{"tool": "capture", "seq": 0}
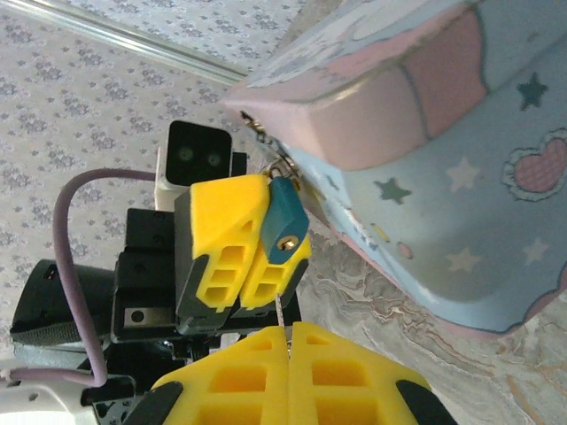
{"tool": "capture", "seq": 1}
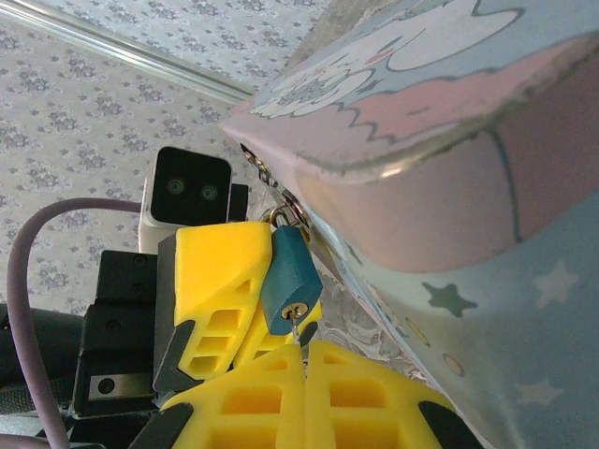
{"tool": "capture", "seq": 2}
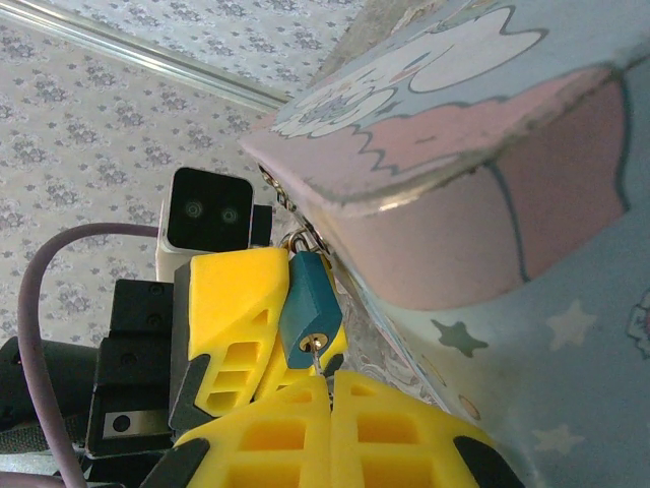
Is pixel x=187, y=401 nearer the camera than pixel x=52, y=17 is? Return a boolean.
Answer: True
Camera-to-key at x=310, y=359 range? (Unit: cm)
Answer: 11.8 cm.
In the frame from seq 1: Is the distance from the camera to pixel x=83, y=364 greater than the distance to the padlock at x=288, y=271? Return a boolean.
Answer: True
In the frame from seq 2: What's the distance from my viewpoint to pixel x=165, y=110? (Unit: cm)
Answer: 76.2 cm.
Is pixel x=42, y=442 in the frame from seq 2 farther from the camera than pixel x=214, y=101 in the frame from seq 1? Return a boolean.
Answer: False
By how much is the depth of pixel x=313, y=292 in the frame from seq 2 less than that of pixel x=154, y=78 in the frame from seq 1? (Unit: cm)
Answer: 66.5 cm.
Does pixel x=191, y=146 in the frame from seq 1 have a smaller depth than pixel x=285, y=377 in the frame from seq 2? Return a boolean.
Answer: False
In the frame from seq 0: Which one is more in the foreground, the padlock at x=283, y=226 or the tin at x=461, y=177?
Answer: The tin.
